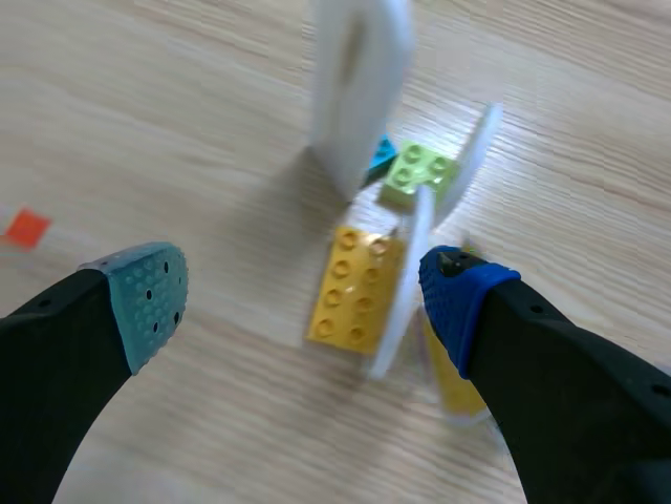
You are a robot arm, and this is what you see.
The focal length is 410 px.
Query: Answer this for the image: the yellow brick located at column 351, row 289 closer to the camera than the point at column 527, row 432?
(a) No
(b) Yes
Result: (a)
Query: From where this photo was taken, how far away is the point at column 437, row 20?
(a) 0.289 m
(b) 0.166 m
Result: (a)
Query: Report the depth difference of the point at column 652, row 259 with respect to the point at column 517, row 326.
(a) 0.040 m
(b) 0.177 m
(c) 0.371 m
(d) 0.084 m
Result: (b)
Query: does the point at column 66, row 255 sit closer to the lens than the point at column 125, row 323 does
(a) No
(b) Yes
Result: (a)
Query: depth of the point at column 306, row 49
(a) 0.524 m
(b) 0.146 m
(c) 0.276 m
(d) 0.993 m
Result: (c)
